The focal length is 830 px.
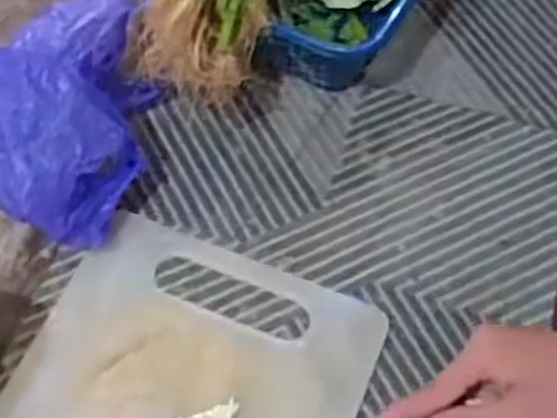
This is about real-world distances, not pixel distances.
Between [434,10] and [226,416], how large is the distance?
18.47 inches

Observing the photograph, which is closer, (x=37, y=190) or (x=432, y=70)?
(x=37, y=190)

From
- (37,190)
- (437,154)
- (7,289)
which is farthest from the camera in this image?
(437,154)

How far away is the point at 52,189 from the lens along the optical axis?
2.044 ft

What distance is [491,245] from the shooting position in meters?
0.71

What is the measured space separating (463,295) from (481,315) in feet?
0.07

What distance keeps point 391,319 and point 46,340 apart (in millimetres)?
271

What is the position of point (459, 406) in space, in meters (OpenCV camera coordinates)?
(0.118, 0.128, 0.551)

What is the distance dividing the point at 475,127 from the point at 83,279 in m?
0.38

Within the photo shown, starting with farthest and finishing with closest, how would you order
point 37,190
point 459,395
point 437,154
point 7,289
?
point 437,154, point 7,289, point 37,190, point 459,395

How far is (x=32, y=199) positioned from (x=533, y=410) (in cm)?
37.9

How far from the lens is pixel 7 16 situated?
811 mm

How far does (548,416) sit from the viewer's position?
532 millimetres

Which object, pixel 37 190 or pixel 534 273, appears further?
pixel 534 273

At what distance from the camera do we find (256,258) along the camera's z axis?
68.7cm

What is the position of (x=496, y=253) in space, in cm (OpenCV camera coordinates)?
(18.2, 3.7, 70.2)

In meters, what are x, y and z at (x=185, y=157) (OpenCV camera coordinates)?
(-0.082, -0.046, 0.733)

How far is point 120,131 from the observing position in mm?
651

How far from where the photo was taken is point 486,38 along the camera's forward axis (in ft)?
2.73

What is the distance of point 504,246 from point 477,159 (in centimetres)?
8.7

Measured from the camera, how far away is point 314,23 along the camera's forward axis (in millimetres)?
812

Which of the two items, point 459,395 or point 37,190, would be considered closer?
point 459,395

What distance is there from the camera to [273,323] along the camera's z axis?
662 mm
